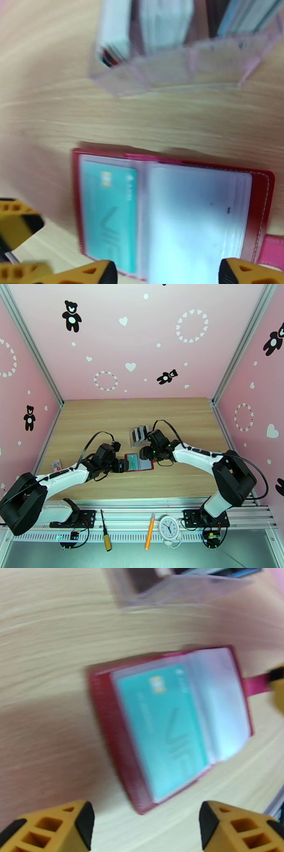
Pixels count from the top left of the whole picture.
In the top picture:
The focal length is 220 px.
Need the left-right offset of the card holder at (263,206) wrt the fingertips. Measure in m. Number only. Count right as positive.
+0.055

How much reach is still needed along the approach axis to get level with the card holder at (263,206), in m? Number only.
0.033

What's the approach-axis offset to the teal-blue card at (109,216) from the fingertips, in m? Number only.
0.066

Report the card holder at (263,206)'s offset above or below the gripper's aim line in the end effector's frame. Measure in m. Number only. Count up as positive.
+0.009

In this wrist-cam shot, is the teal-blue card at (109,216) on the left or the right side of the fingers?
left

